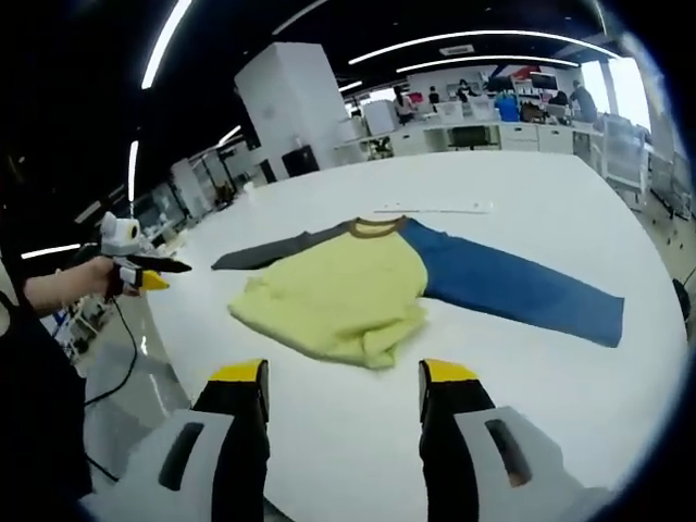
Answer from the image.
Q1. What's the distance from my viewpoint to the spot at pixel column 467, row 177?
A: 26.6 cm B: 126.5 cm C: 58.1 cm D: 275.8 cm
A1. C: 58.1 cm

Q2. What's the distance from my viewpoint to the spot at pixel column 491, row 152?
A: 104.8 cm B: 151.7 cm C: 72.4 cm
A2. C: 72.4 cm

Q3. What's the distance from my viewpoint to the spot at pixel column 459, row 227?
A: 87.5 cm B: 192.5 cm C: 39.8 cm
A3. C: 39.8 cm

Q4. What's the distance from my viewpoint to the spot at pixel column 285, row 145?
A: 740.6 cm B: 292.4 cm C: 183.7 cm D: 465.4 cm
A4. B: 292.4 cm

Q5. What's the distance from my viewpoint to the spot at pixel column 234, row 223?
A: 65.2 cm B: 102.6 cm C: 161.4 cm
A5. B: 102.6 cm

